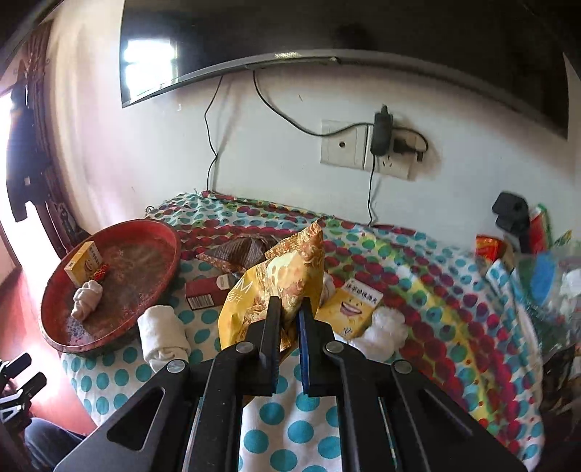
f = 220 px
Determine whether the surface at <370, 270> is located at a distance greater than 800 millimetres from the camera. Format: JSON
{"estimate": false}
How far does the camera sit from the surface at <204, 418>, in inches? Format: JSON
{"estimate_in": 1.6}
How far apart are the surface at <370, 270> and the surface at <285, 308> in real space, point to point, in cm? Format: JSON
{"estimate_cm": 26.6}
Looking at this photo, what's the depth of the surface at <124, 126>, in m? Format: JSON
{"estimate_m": 0.543}
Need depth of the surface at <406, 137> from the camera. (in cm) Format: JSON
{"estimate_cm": 30.9}
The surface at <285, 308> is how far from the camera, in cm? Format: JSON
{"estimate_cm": 10.2}
